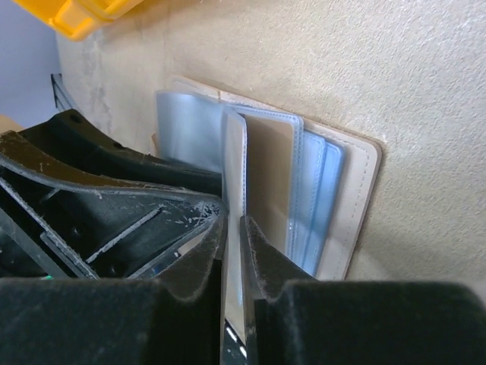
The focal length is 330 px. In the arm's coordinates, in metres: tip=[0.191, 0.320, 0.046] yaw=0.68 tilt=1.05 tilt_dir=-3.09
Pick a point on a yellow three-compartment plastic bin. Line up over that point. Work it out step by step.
Yellow three-compartment plastic bin: at (75, 17)
Where the gripper would land: (289, 203)
Gap right in the image ≈ -0.217 m
Gap up in the image ≈ 0.104 m
Image right, in the arm's axes = (cos(yaw), sin(yaw)) = (cos(0.68), sin(0.68)) = (0.778, 0.629)
Image up, in the arm's axes = (-sin(yaw), cos(yaw)) = (-0.629, 0.778)
Move = gap right · image right + gap up · image up = -0.217 · (0.778, 0.629) + 0.104 · (-0.629, 0.778) = (-0.234, -0.056) m
New position = tip + move = (0.191, 0.320) + (-0.234, -0.056) = (-0.043, 0.264) m
Distance to move = √((-0.234)² + (-0.056)²) = 0.241 m
Lined up to begin with (within 0.02 m)? 0.241 ≥ 0.02, so no
